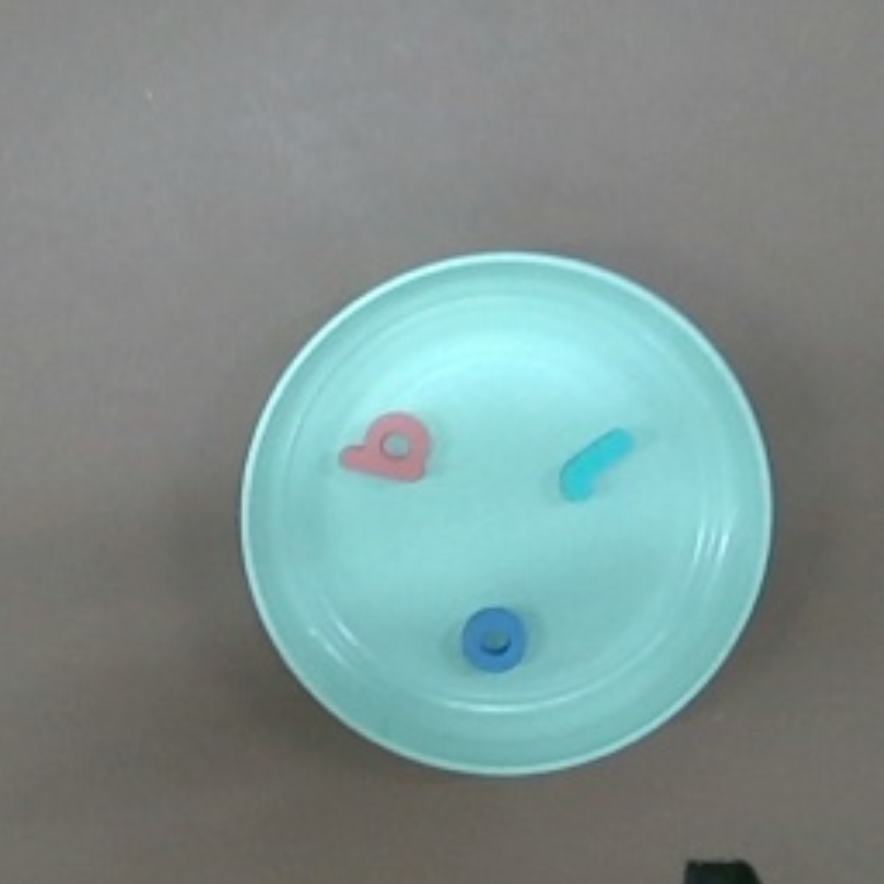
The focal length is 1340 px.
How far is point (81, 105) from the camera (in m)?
0.51
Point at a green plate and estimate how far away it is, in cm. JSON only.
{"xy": [578, 498], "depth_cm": 51.7}
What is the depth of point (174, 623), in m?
0.53
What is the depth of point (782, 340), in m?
0.52
